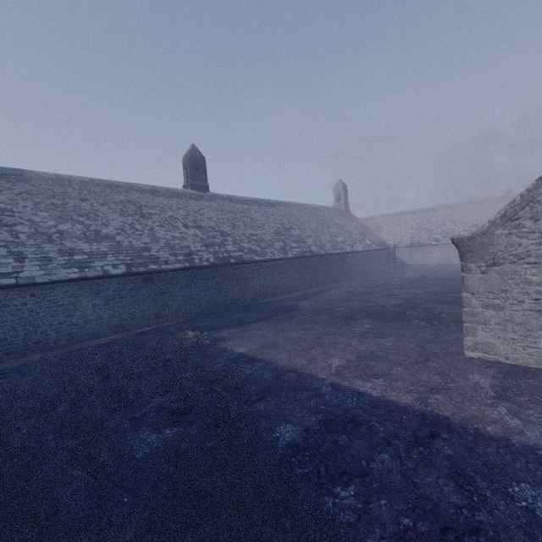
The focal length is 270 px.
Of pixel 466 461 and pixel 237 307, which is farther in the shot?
pixel 237 307

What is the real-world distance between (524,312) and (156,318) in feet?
47.3

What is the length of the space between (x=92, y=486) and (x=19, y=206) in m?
14.9

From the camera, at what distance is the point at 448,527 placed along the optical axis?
3.06 metres

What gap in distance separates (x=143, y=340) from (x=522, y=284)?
12.8 meters

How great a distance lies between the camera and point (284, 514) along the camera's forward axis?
3.08 meters

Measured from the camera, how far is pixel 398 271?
1287 inches

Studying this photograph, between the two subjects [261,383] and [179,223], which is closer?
[261,383]

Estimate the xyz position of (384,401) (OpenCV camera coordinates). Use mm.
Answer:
(2342, 2710, 5613)

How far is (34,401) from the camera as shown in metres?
6.00

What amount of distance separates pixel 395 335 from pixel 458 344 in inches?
72.7

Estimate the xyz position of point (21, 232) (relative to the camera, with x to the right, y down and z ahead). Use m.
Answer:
(-11.19, -1.73, 12.16)

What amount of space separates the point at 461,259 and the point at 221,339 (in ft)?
28.0

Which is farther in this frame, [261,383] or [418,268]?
[418,268]

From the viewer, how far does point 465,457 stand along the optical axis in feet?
13.2

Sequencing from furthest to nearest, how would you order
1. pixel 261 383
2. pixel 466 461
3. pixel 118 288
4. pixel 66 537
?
1. pixel 118 288
2. pixel 261 383
3. pixel 466 461
4. pixel 66 537

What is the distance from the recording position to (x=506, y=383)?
596 cm

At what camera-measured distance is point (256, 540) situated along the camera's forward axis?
9.18 feet

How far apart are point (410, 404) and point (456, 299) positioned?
11903 millimetres

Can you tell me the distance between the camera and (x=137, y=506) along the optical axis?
3428 millimetres

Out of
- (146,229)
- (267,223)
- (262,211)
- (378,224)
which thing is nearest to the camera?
(146,229)

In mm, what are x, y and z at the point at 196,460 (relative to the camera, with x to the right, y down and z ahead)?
(-1126, 2843, 4070)

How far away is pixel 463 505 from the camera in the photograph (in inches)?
130
